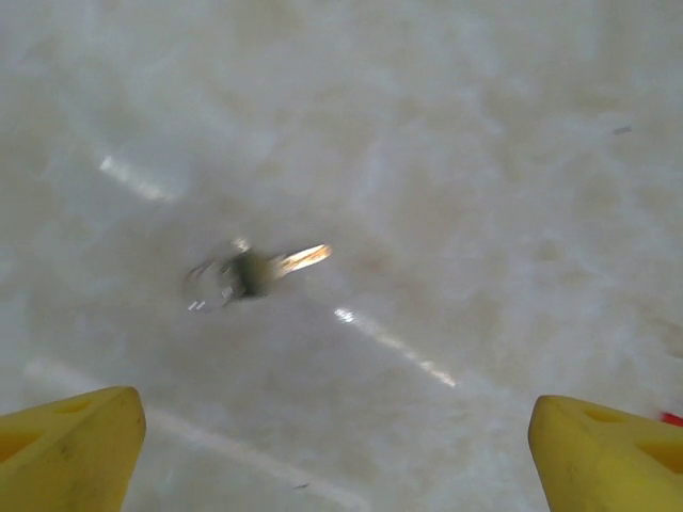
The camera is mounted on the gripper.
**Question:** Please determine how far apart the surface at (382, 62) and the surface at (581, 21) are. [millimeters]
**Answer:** 131

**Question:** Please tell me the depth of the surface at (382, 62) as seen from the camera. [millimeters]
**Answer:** 209

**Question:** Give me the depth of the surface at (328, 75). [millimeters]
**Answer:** 202

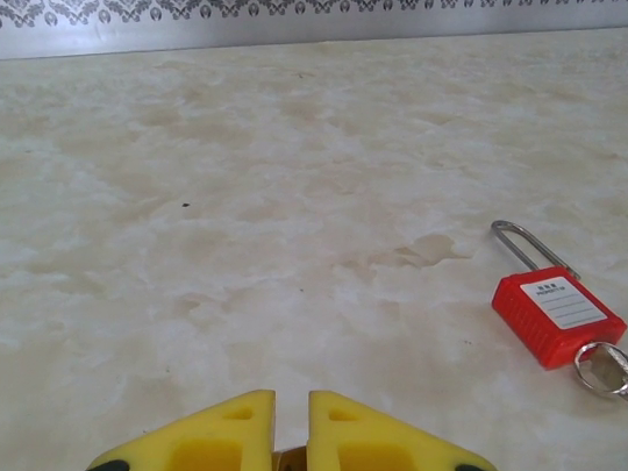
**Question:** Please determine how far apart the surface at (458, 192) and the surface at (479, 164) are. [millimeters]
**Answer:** 51

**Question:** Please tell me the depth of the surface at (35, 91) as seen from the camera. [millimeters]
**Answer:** 458

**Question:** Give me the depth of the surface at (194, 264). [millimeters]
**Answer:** 265

